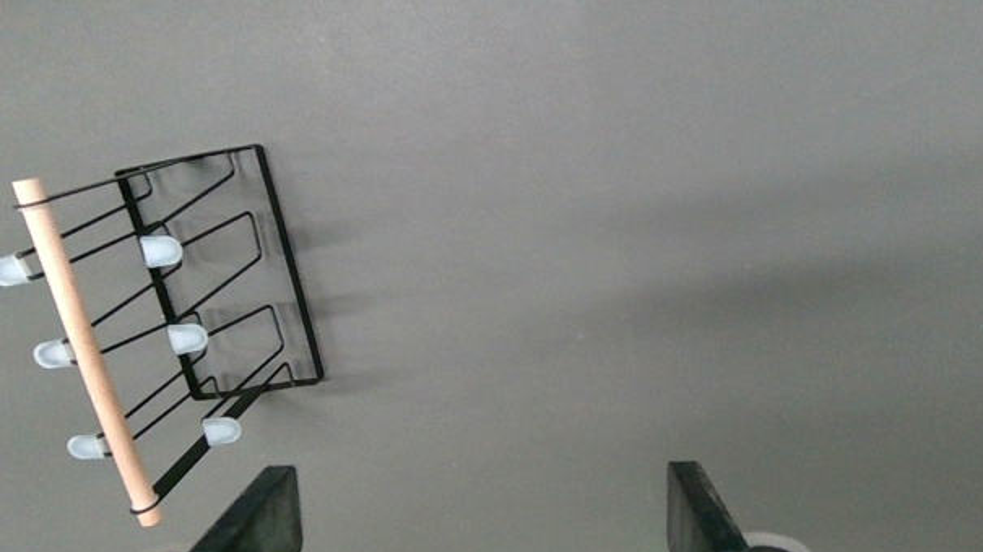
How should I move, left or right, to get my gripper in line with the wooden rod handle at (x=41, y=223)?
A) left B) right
A
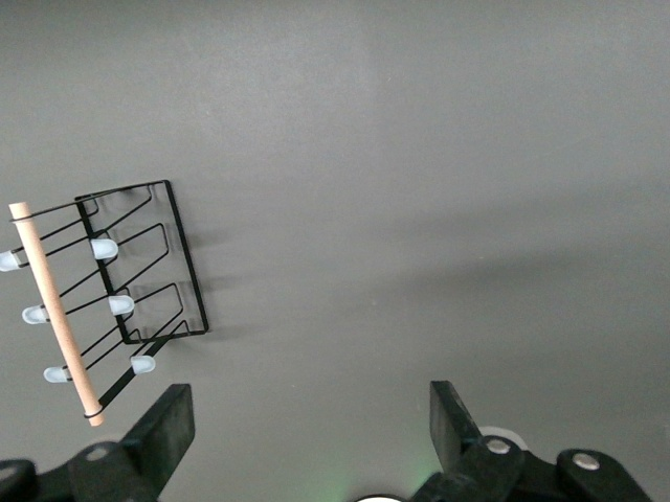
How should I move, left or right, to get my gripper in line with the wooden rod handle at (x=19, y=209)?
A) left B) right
A
